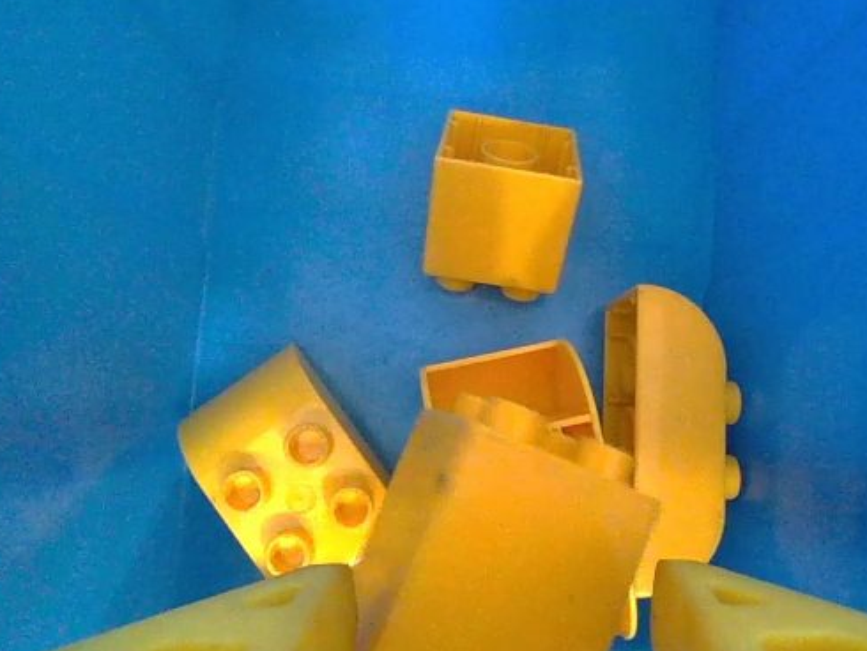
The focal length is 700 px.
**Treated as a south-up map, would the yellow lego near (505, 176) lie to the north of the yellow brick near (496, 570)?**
No.

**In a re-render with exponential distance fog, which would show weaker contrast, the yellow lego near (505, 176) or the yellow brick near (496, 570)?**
The yellow lego.

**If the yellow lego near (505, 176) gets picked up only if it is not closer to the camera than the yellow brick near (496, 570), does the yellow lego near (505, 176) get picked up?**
Yes.

